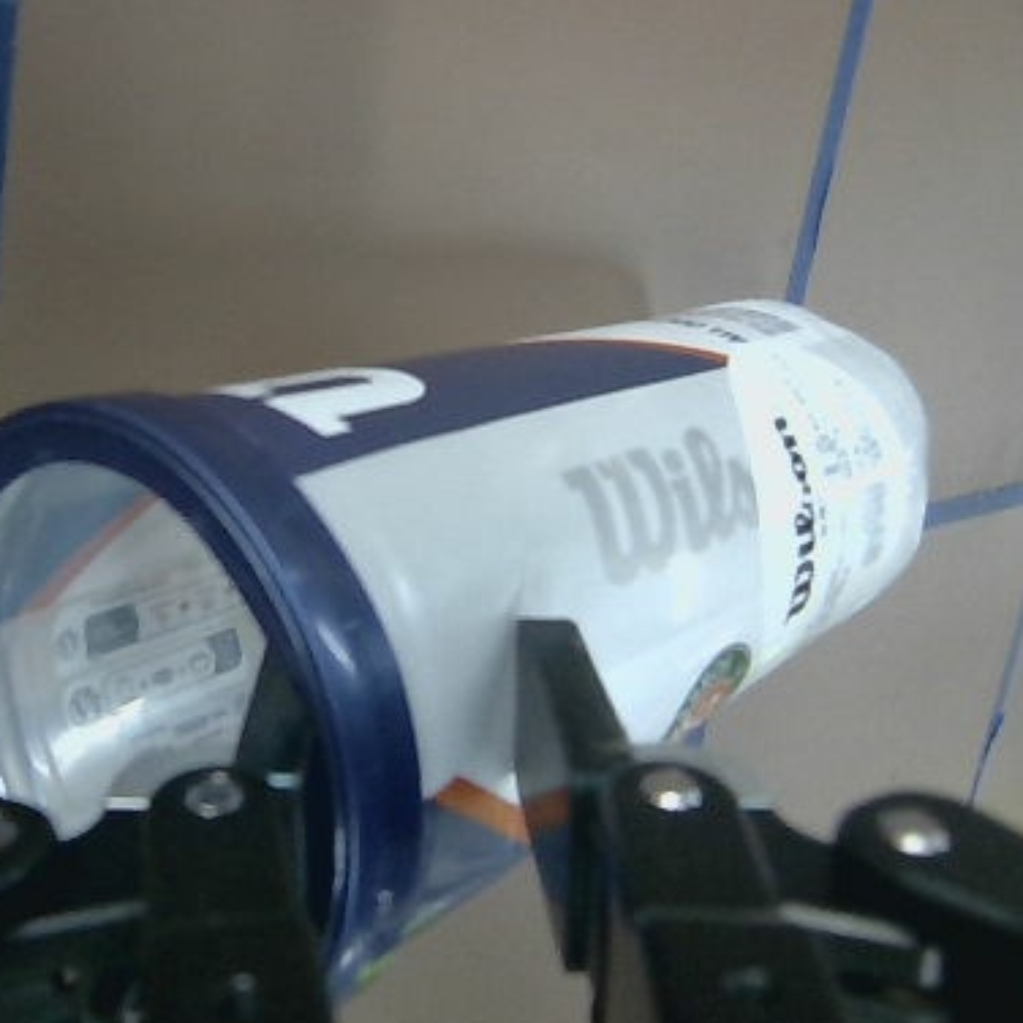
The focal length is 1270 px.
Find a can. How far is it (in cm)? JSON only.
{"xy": [281, 567], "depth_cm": 12.8}
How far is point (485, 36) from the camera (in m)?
0.249
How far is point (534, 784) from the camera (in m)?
0.134
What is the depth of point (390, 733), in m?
0.130
